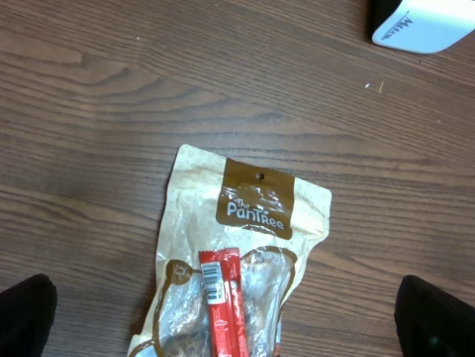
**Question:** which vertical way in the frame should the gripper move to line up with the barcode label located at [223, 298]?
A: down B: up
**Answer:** A

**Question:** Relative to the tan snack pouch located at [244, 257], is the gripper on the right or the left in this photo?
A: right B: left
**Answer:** B

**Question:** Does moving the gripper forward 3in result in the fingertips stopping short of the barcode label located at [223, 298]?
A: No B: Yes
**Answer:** B

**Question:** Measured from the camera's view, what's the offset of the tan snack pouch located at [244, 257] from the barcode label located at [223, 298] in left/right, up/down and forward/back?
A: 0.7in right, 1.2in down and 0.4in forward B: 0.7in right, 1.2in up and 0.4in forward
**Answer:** B

